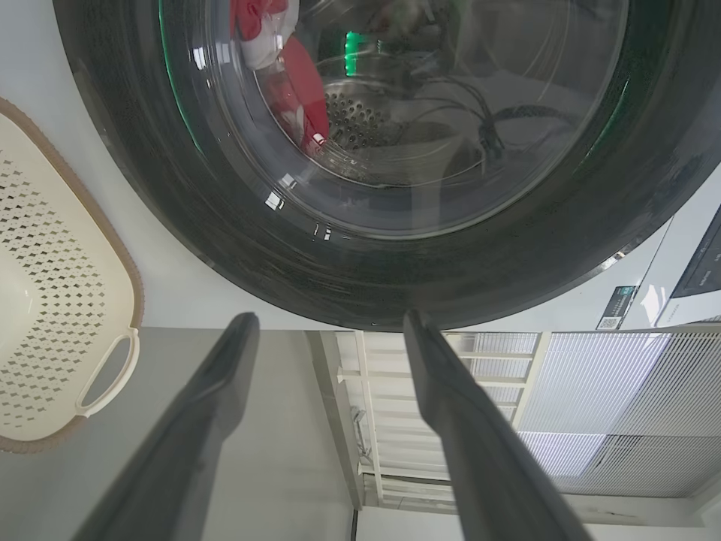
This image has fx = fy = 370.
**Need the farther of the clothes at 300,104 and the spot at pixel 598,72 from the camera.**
the clothes at 300,104

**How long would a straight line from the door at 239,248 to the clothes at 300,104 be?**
15.9 cm

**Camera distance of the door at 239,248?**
36.8 cm

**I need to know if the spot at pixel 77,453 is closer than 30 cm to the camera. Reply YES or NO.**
NO

